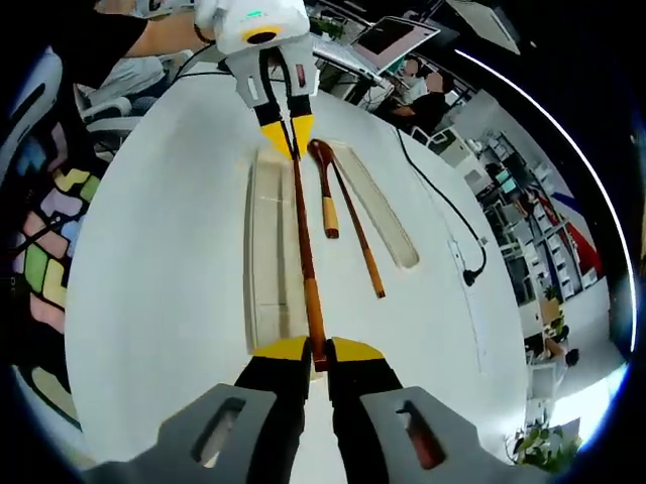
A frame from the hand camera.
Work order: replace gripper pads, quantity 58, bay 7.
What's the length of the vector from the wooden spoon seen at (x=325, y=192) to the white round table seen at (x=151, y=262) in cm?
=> 20.7 centimetres
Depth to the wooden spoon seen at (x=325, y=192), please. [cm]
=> 26.0 centimetres
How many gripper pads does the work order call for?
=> 58 pads
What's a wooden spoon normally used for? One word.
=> Stirring
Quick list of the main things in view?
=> Two grippers, wooden utensils, a pale open case, a black cable, a white table.
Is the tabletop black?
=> No, it's white.
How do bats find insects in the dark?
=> Many bats use echolocation, making calls and listening for the echoes.
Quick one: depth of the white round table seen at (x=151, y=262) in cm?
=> 13.1 centimetres
